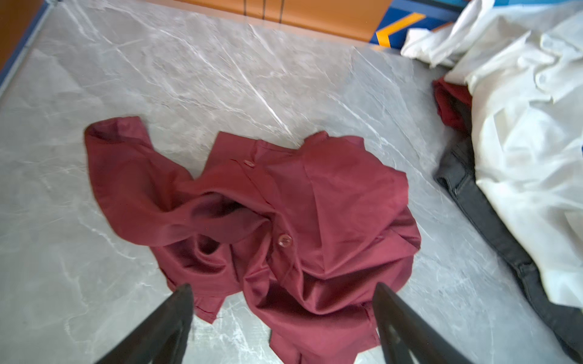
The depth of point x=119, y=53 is 324 mm.
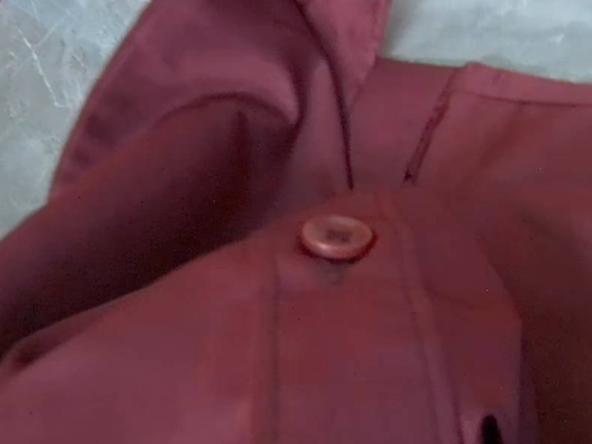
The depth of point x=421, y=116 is 183 mm.
